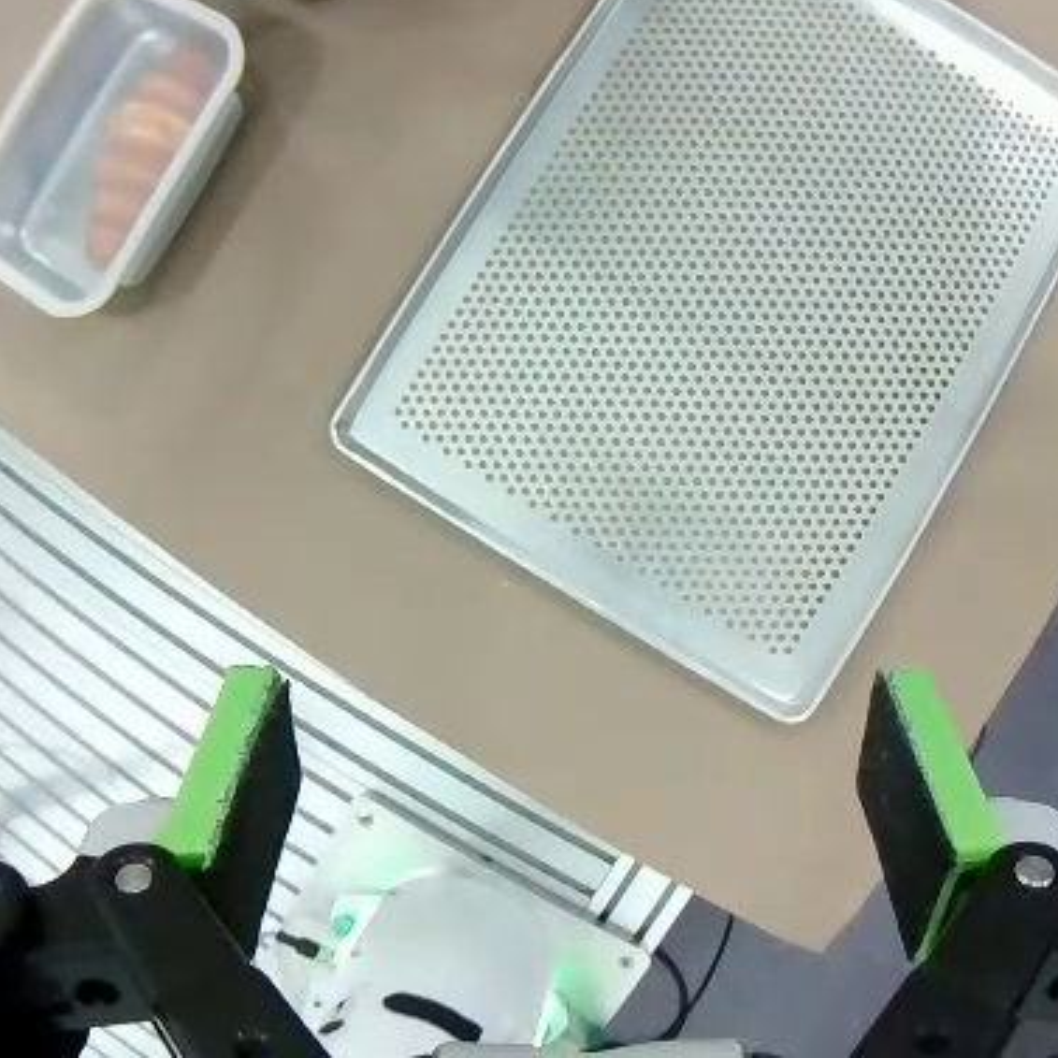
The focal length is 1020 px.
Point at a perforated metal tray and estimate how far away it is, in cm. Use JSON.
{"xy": [702, 343], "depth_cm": 55.1}
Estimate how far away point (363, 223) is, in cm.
57.0
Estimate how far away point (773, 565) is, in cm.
54.0
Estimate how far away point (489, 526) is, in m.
0.55
